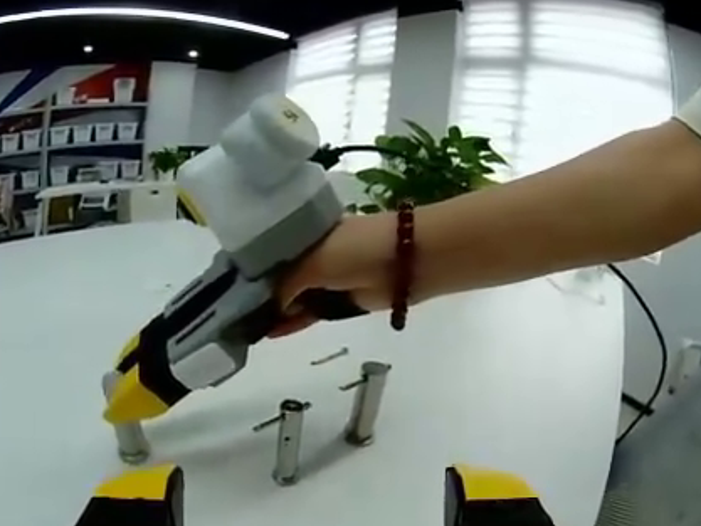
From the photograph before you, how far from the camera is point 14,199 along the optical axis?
3.04 meters

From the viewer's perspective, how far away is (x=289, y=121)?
0.501 feet

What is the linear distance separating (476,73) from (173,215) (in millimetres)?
2727

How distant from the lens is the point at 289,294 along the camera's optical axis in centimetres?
17.9

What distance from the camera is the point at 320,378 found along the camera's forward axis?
322 millimetres

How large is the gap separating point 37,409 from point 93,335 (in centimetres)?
14.0

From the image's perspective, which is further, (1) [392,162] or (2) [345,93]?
(2) [345,93]

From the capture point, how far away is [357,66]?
331.2cm

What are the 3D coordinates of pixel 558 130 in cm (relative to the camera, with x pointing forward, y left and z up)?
(201.4, -143.4, 95.1)

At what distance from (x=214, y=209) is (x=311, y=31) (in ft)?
15.15

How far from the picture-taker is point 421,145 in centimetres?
89.9

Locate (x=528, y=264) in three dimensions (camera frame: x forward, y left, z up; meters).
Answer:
(0.169, -0.093, 0.002)

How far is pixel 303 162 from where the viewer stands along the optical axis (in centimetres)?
16.4

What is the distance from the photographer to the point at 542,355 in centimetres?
44.8

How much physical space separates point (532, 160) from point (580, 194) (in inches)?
96.31

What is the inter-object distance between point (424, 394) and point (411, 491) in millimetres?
127

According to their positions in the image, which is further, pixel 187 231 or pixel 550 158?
pixel 550 158

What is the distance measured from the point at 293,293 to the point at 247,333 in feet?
0.10

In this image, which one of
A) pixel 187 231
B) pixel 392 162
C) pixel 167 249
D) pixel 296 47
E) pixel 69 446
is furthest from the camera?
pixel 296 47

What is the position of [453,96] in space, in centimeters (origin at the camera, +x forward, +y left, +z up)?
(253.3, -83.3, 133.7)

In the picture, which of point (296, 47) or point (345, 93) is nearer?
point (345, 93)

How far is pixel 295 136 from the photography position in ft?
0.49

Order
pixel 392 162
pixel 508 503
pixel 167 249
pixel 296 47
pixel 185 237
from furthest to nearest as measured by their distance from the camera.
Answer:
pixel 296 47
pixel 392 162
pixel 185 237
pixel 167 249
pixel 508 503
